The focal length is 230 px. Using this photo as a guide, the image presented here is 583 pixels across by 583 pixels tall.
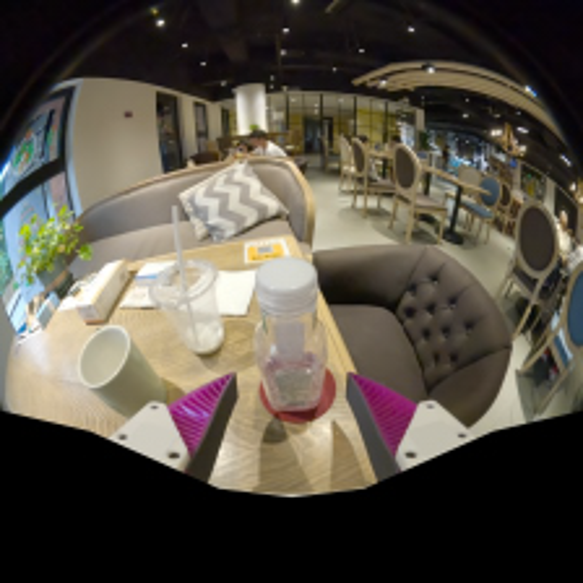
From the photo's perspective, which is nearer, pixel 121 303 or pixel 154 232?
pixel 121 303

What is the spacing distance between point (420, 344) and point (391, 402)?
56.8cm

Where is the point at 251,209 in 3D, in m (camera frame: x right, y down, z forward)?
(-0.203, -0.405, 1.074)

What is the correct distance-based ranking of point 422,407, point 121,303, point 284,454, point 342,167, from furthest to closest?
1. point 342,167
2. point 121,303
3. point 284,454
4. point 422,407

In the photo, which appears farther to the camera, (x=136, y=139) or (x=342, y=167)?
(x=342, y=167)

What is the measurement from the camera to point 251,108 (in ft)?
11.73

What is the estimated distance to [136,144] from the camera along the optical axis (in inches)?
73.53

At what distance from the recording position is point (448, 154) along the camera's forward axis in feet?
14.87

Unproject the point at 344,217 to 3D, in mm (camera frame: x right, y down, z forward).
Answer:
(632, -878, 2579)

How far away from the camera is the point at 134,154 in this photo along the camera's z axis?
6.171 ft

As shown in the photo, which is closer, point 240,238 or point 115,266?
point 115,266

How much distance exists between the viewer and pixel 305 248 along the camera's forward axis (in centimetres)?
91.6

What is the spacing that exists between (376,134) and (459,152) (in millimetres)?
2777

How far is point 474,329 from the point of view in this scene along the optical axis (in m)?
0.38

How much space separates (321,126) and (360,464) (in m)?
6.43

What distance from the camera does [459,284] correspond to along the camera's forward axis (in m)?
0.47

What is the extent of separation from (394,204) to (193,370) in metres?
2.54

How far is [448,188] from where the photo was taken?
4.35 m

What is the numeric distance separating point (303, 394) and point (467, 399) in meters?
0.36

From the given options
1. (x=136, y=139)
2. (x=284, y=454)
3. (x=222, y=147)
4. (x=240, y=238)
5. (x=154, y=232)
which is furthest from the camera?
(x=222, y=147)

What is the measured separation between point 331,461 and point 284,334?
149 mm

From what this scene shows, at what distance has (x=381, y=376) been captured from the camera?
1.729ft

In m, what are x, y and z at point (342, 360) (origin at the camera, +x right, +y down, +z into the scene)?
(0.065, 0.090, 0.280)
